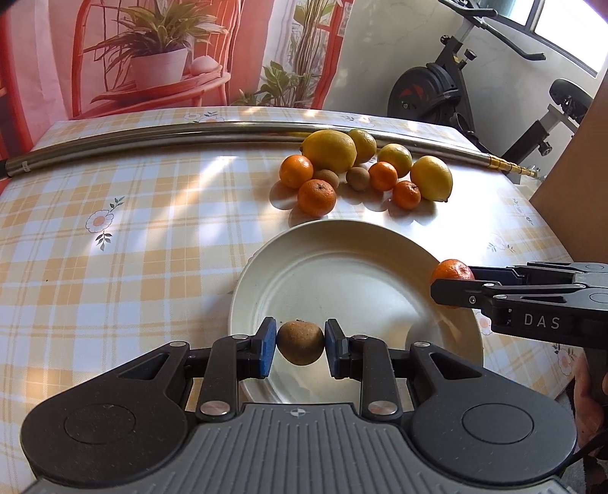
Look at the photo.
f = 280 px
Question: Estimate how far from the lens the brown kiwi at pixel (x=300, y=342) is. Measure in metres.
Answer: About 0.136 m from the camera.

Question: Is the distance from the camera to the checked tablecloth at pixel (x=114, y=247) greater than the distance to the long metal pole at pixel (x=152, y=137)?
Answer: No.

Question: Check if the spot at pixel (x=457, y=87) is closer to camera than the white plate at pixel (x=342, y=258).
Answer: No.

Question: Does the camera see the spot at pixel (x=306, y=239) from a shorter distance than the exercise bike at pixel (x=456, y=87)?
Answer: Yes.

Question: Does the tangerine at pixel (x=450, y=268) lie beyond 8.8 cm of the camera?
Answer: Yes.

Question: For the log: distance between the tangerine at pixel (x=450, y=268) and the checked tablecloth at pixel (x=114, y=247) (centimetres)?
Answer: About 27.9 cm.

